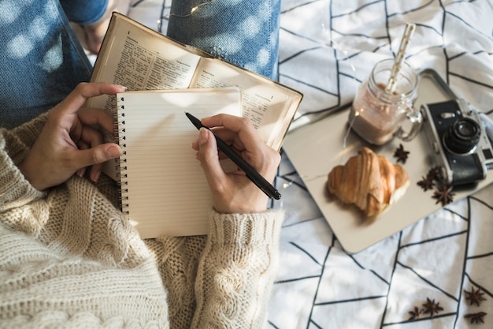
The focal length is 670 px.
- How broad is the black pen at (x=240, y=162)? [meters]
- 0.011 m
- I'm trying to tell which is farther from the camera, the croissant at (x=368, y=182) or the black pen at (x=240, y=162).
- The croissant
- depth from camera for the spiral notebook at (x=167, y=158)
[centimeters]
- 89.2 cm
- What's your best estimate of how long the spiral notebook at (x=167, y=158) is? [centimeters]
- 19.7 cm
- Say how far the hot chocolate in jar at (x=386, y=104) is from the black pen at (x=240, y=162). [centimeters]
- 29.6 cm
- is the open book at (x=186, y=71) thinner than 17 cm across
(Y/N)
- N
